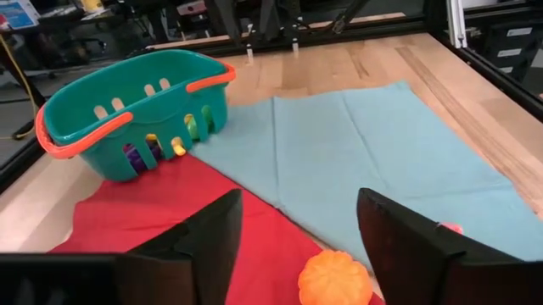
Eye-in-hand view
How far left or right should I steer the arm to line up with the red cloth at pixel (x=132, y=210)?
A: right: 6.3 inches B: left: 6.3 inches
B
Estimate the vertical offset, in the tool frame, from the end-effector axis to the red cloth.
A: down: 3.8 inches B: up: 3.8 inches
A
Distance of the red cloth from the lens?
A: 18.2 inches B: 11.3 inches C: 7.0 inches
B
